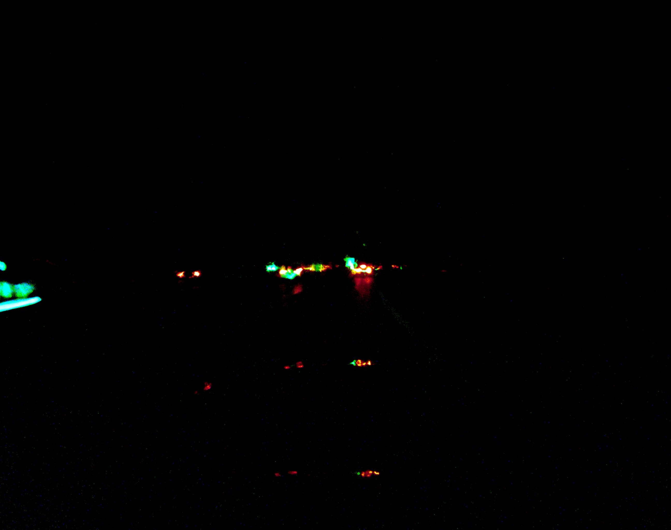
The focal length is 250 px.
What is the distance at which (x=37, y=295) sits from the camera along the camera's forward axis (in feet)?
41.3

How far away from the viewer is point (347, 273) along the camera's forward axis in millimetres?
68880

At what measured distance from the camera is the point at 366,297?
38.1ft

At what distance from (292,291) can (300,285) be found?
3.48 m

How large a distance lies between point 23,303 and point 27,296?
0.91 metres

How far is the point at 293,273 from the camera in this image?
21.6m

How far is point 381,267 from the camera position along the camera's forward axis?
5490cm

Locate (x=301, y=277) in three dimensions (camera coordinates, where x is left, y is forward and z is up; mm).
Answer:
(3343, 21748, -1185)

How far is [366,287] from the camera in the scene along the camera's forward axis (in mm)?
16539

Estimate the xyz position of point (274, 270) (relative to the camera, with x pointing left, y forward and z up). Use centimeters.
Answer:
(561, 2157, -58)

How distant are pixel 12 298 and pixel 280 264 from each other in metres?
14.2

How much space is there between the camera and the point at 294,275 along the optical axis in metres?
21.5

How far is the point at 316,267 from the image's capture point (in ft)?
181

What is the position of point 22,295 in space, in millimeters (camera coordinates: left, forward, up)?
(15133, 11970, -1491)

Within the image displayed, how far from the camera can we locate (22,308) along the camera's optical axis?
31.1ft
